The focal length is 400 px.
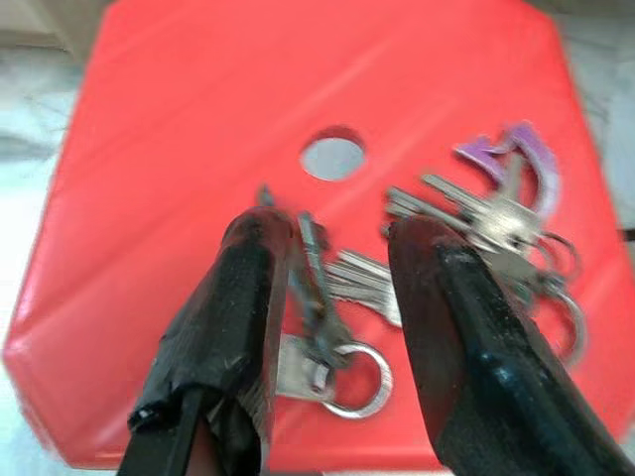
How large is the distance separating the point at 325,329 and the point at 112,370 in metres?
0.079

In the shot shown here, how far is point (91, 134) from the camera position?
0.619 feet

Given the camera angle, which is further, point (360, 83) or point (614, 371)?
point (360, 83)

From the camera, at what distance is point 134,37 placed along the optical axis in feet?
0.693

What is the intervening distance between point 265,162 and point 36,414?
12.9 centimetres

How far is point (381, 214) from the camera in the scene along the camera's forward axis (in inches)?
6.66

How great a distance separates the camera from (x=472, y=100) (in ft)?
0.627

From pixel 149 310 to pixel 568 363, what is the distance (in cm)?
15.2

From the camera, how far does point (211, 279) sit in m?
0.066

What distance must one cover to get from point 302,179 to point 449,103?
8.2cm

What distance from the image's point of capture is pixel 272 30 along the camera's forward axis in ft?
0.686

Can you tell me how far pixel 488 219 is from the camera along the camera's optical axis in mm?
158

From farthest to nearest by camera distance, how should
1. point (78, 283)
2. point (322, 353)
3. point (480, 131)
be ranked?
point (480, 131) > point (78, 283) > point (322, 353)

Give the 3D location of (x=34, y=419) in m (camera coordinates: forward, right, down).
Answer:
(0.140, -0.099, 0.065)

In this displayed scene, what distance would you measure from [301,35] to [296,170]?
8.0 centimetres

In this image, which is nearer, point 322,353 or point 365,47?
point 322,353

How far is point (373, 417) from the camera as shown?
0.435ft

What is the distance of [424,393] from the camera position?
0.075 meters

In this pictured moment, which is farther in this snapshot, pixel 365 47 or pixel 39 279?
pixel 365 47

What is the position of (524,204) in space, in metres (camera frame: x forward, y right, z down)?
(0.167, 0.087, -0.013)

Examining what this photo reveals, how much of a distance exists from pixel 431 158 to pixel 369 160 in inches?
1.09

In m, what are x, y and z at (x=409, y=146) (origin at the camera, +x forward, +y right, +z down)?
(0.185, 0.043, -0.041)

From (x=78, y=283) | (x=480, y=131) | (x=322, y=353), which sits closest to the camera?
(x=322, y=353)
